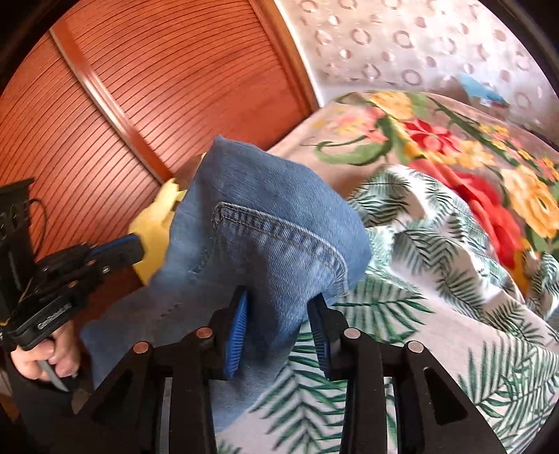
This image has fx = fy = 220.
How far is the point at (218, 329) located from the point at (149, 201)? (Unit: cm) 62.0
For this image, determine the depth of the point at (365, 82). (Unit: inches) 50.3
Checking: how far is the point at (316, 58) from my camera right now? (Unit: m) 1.329
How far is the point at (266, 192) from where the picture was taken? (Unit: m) 0.118
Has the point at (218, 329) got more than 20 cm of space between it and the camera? No.
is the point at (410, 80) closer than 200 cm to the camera Yes.
